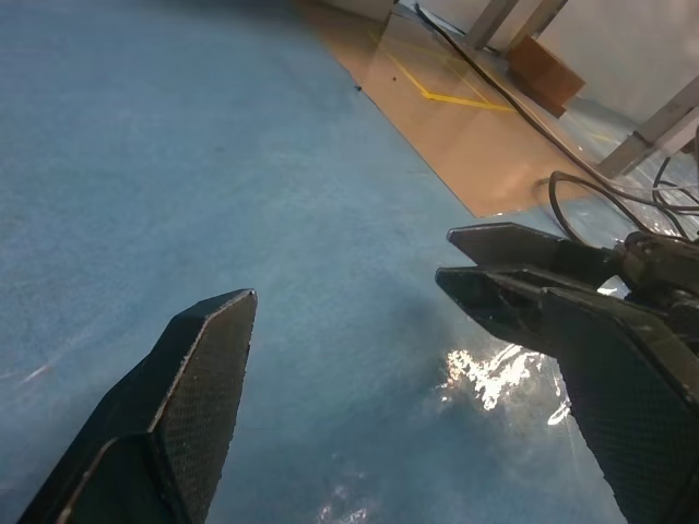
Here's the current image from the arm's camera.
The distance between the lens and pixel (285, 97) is 30.0 centimeters.
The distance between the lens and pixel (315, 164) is 26.2 centimeters.
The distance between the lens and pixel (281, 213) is 21.6 centimeters.
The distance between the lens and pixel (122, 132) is 19.8 centimeters.
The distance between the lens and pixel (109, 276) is 14.7 centimeters.
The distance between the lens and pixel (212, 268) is 17.1 centimeters.
